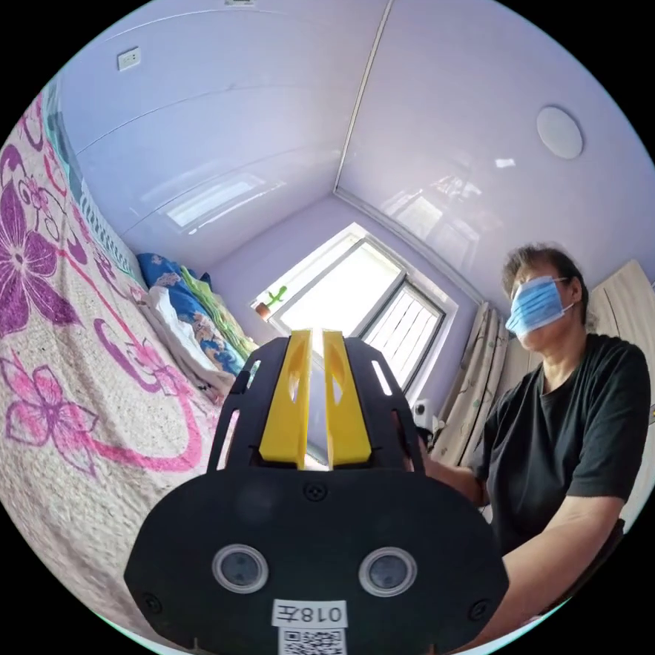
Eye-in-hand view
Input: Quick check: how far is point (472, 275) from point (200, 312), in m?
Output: 3.085 m
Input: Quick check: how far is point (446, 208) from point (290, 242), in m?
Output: 1.965 m
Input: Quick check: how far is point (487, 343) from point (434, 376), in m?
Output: 0.856 m
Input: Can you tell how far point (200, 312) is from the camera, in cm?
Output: 114.5 cm
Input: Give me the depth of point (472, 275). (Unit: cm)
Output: 239.3 cm
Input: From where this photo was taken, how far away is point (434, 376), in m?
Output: 2.167 m
